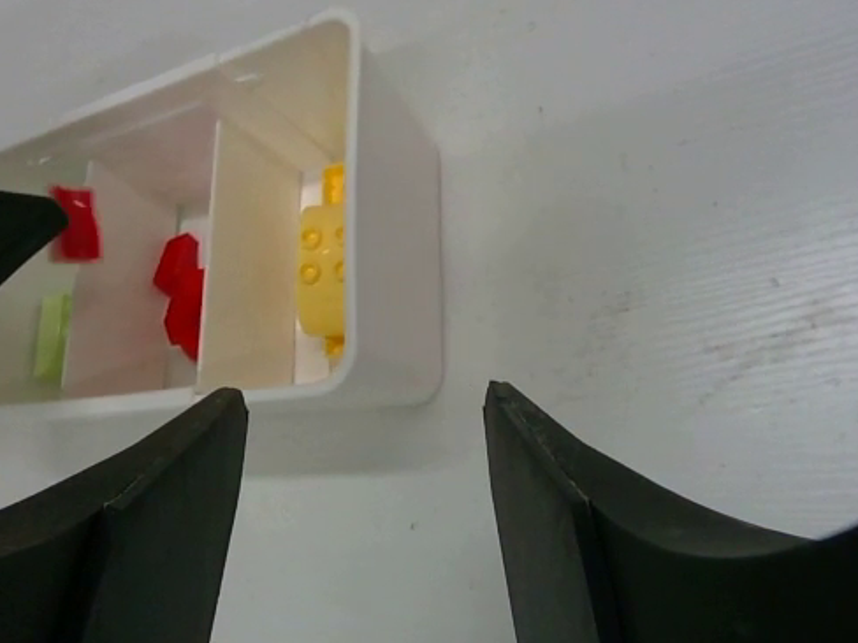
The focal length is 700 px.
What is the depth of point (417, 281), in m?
0.28
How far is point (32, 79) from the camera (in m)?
0.54
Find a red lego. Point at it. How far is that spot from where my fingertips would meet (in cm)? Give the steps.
Where the fingertips would meet: pixel (364, 400), depth ≈ 14.9 cm
Red lego: pixel (78, 245), depth ≈ 29.7 cm
Ahead = object depth - fingertip depth = 29.7 - 14.9 = 14.8 cm
Right of the fingertips ≈ -12.8 cm
Down from the fingertips ≈ -4.7 cm
Straight-line distance = sqrt(ahead^2 + right^2 + down^2) = sqrt(14.8^2 + (-12.8)^2 + (-4.7)^2) = 20.1 cm
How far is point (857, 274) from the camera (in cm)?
23.1
